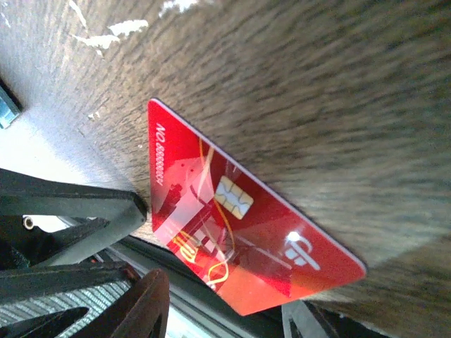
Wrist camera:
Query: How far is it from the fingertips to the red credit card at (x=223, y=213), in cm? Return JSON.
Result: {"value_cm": 3.7}
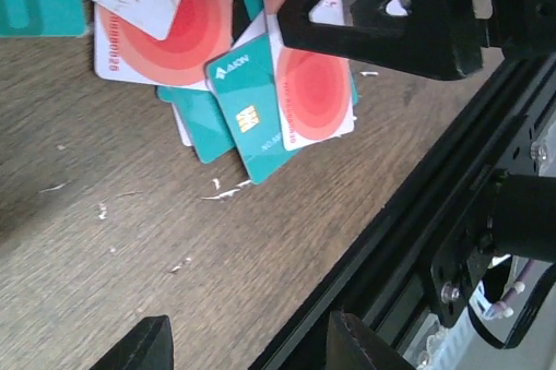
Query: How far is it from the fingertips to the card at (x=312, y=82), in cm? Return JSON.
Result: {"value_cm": 13.9}
